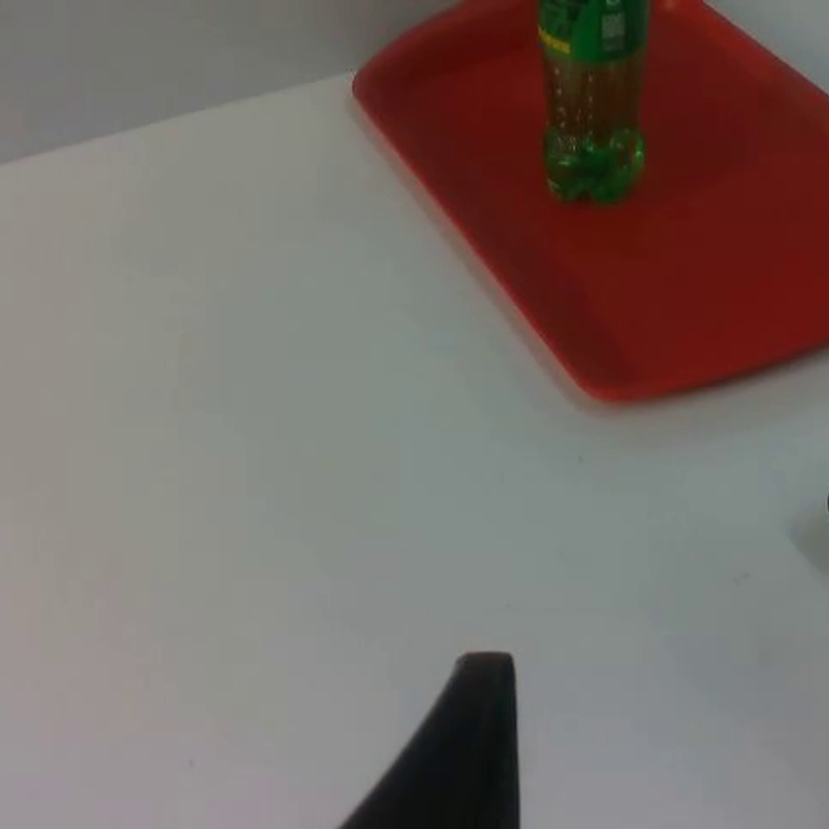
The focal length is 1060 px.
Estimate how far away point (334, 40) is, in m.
0.715
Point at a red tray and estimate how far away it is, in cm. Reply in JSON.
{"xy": [776, 228], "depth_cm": 61.1}
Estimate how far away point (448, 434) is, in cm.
52.4
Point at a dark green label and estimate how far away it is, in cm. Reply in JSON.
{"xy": [584, 30], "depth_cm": 53.8}
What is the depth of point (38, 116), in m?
0.666
